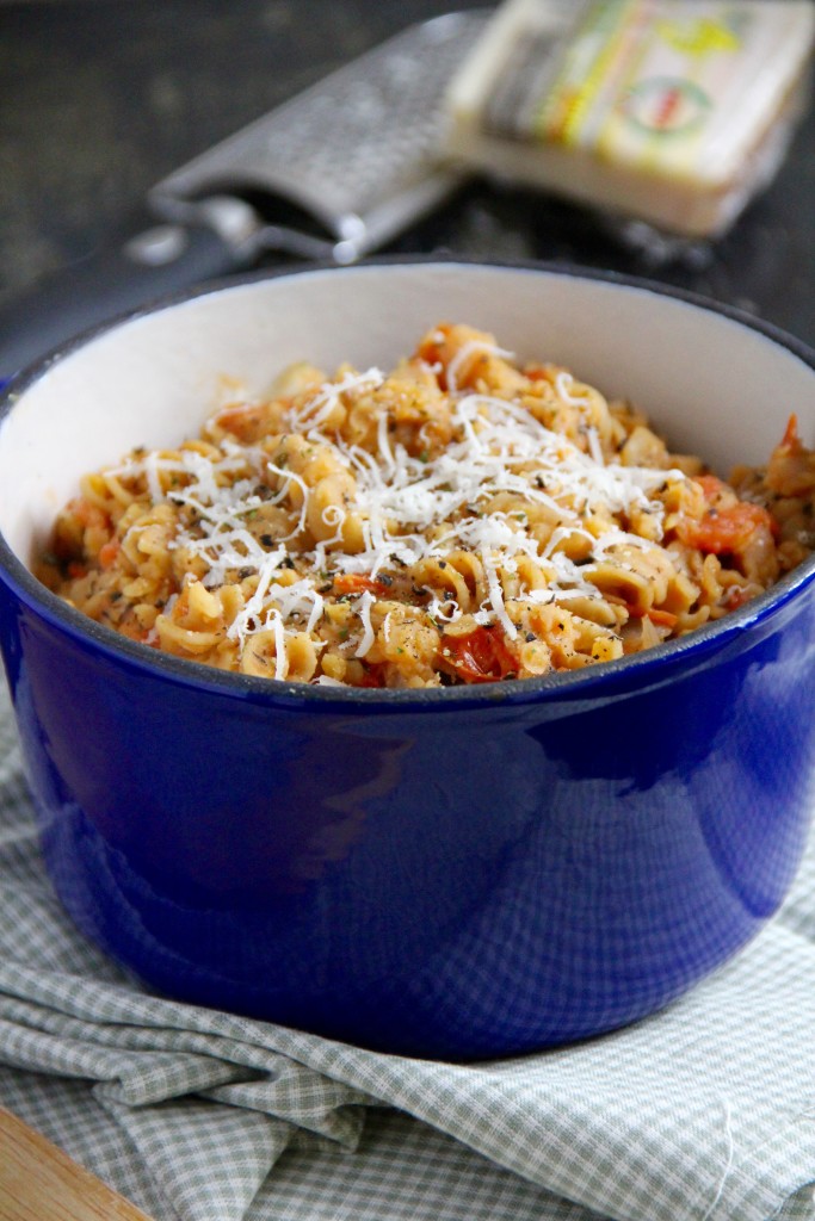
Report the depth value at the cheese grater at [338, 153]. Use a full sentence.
The camera is separated from the cheese grater at [338, 153] by 0.699 m.
